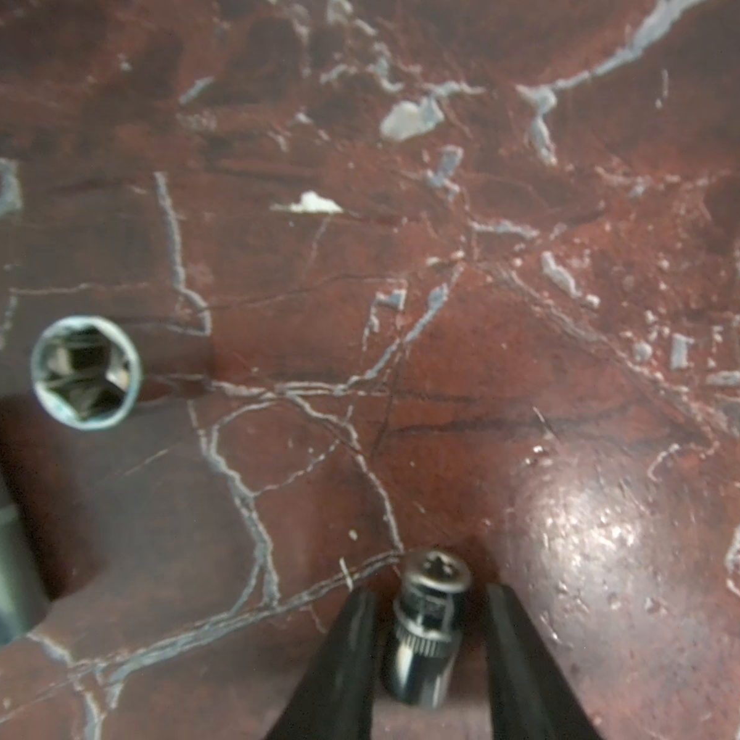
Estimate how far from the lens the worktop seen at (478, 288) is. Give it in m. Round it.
Roughly 0.09 meters
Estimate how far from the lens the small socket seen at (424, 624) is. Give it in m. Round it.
Roughly 0.09 meters
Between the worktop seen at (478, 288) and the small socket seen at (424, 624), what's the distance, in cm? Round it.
Roughly 7 centimeters
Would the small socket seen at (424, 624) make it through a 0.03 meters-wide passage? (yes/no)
Yes
